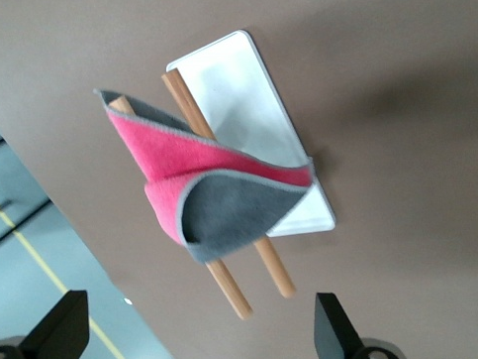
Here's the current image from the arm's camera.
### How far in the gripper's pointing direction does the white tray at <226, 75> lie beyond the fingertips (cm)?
23.9 cm from the fingertips.

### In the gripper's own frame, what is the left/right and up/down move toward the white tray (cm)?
I'd say 0.8 cm to the right and 12.1 cm up.

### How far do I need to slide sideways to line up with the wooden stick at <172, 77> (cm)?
Estimate: 3.2 cm to the left.

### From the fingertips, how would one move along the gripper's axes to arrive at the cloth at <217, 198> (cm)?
0.1 cm to the right, 1.2 cm up and 15.2 cm forward in the hand's frame.

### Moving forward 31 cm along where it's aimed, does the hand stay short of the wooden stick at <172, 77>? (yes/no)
No

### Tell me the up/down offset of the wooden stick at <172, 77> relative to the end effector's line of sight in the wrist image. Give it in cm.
Looks like 10.9 cm up.

